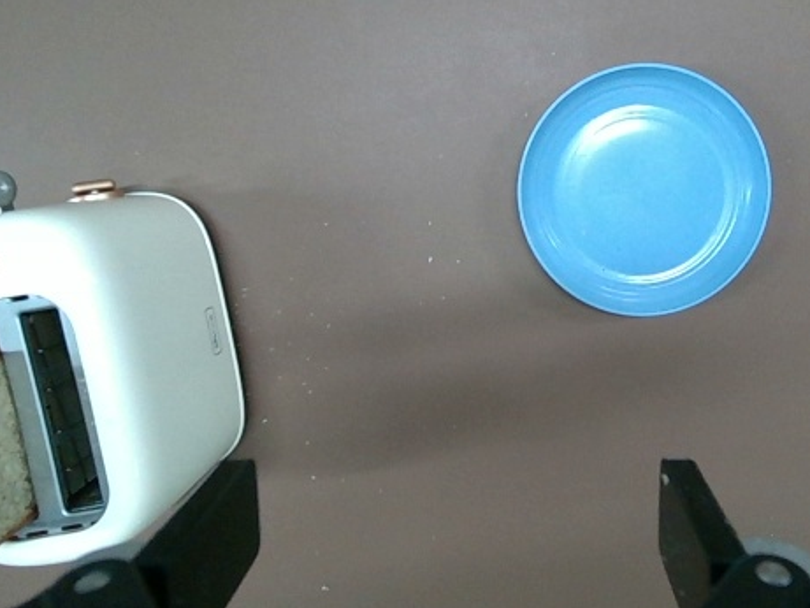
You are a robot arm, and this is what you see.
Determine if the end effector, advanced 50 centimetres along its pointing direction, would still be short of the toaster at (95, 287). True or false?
False
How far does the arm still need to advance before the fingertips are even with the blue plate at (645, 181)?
About 39.0 centimetres
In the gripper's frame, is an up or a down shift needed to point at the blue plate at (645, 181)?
Up
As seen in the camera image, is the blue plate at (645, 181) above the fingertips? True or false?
True
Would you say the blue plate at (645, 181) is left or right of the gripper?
Right
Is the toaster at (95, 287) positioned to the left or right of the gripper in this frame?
Left
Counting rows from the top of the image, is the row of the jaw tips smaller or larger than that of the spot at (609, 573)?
Smaller
